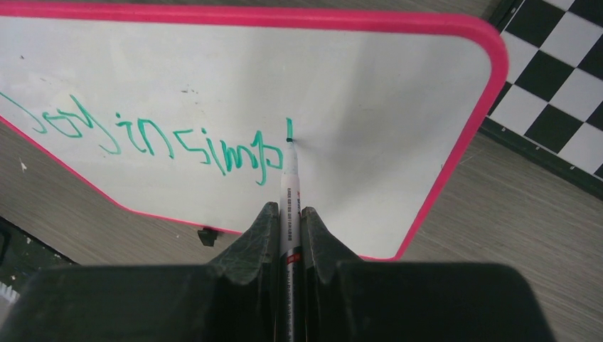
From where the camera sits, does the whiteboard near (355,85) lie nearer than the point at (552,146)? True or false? true
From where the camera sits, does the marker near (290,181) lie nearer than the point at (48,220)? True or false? true
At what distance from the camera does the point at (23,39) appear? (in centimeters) Around 17.0 centimeters.
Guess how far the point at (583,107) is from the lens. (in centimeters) It's roughly 28.7 centimeters from the lens.
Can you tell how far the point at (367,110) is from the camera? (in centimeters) Looks like 15.3 centimeters.
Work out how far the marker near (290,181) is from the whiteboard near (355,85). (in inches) Estimated: 2.2 inches.
